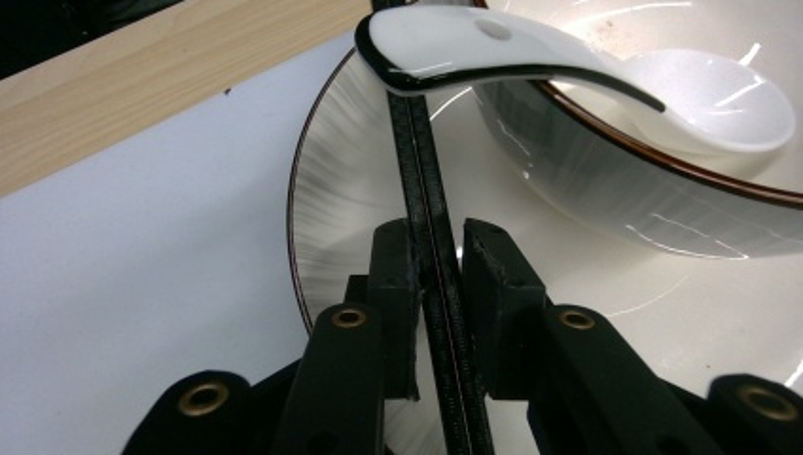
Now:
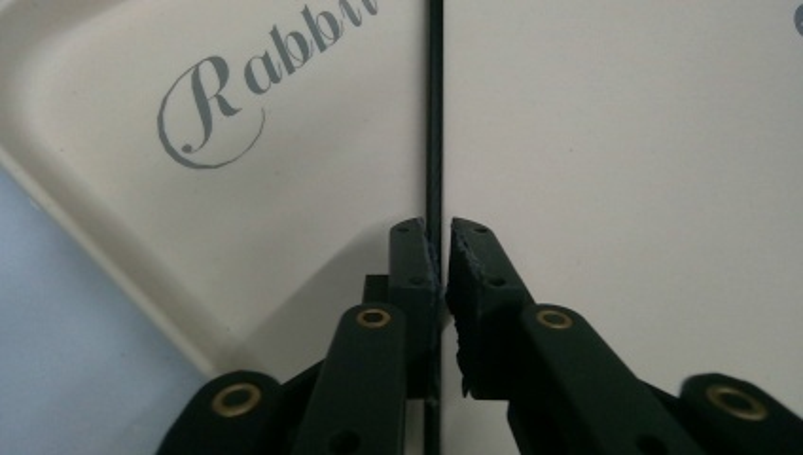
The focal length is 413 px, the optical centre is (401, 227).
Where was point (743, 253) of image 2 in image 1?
out of view
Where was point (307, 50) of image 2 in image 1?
out of view
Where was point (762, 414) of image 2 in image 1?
on the gripper
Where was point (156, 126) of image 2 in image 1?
out of view
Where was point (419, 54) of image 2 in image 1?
out of view
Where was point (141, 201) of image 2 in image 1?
out of view
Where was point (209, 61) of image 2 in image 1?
out of view
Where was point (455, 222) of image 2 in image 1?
on the gripper
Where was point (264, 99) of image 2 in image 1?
out of view
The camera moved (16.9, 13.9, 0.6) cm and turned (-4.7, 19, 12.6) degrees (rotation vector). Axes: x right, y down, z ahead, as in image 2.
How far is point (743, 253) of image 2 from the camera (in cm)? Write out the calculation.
Match in image 1: out of view, so can't triangulate
Depth ≈ 14.2 cm
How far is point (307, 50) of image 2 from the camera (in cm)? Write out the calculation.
Match in image 1: out of view, so can't triangulate
Depth ≈ 13.6 cm
